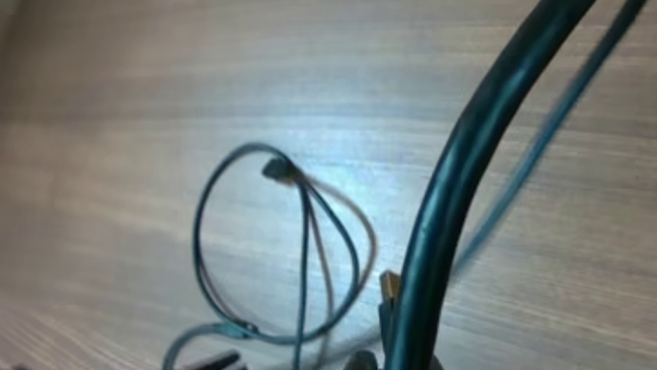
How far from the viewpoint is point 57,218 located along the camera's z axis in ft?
2.499

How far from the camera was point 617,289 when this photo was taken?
1.295ft

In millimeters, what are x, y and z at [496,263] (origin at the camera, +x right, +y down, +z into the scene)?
(131, 61, 447)

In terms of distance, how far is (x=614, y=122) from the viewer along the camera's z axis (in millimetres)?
424

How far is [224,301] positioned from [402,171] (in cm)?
21.7

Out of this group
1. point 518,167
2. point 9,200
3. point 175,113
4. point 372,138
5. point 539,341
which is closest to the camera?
point 539,341

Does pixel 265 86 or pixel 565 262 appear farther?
pixel 265 86

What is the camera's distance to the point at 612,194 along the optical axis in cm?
41.2

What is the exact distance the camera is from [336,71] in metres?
0.584

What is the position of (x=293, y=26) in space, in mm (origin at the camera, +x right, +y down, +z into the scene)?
(-36, -170, 634)

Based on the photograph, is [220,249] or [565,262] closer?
[565,262]

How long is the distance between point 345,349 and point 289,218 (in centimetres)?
13.6

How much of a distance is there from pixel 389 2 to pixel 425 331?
1.753 feet

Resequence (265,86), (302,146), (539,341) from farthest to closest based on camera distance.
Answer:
(265,86) > (302,146) > (539,341)

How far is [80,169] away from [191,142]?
182 millimetres

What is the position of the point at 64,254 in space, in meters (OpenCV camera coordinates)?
(-0.308, 0.082, 0.734)

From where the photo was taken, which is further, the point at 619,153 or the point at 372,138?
the point at 372,138

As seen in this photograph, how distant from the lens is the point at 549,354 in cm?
40.9

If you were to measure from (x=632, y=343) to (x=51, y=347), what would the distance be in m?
0.610

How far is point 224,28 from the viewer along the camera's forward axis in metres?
0.693

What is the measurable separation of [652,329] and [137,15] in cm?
69.9

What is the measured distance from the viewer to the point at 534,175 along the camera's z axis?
0.448m

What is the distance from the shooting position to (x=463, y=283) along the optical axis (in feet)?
1.502
